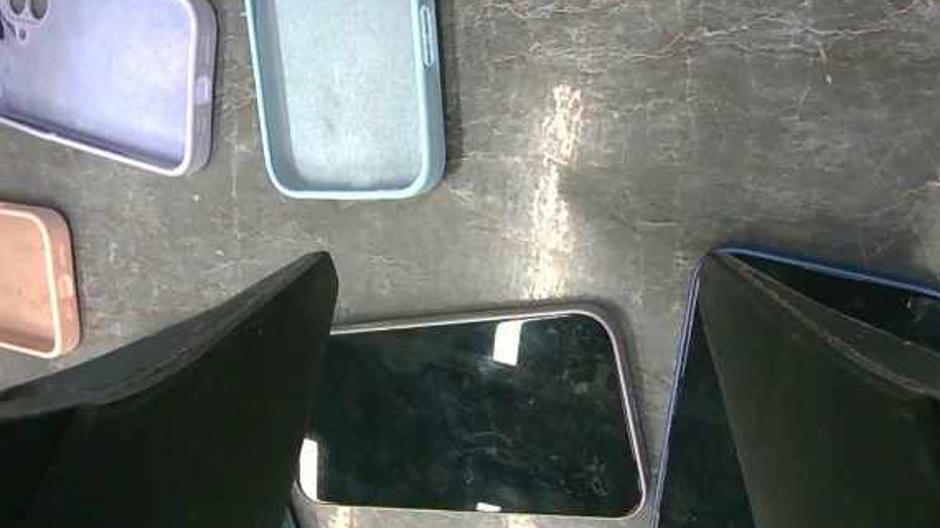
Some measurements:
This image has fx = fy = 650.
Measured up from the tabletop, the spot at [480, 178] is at 0.000 m.
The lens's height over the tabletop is 0.192 m.
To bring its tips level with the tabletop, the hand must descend 0.061 m.
